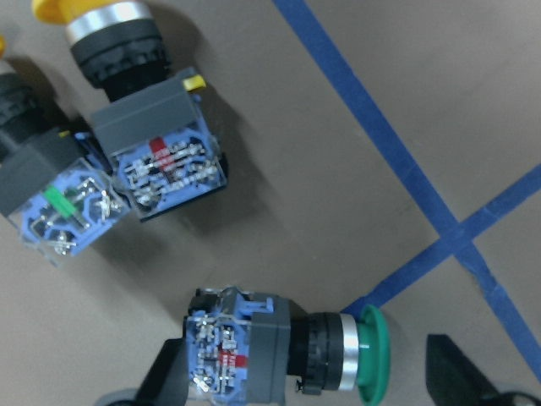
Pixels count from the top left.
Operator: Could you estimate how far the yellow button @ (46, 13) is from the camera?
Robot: ~4.8 in.
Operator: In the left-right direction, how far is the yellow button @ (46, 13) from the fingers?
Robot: 3.3 in left.
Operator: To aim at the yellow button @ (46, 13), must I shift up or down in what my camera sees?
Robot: Up.
